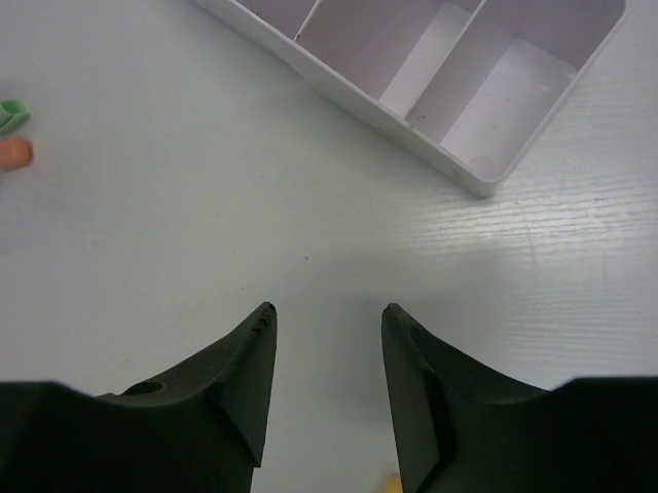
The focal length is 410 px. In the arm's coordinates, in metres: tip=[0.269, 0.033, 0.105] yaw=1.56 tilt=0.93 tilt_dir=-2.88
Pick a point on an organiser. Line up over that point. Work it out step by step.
Organiser: pixel (451, 92)
Where the gripper would land: (393, 290)
Error right in the picture ~ 0.042 m
Error up in the picture ~ 0.103 m
Picture right, in the arm's axes = (cos(yaw), sin(yaw)) = (cos(1.56), sin(1.56)) = (0.011, 1.000)
Picture up, in the arm's axes = (-sin(yaw), cos(yaw)) = (-1.000, 0.011)
Move = error right * picture right + error up * picture up = 0.042 * (0.011, 1.000) + 0.103 * (-1.000, 0.011) = (-0.103, 0.043) m
Target = tip + move = (0.269, 0.033) + (-0.103, 0.043) = (0.166, 0.076) m
Distance to move = sqrt((-0.103)**2 + 0.043**2) = 0.112 m
Lined up to begin with (within 0.02 m)? 0.112 >= 0.02, so no
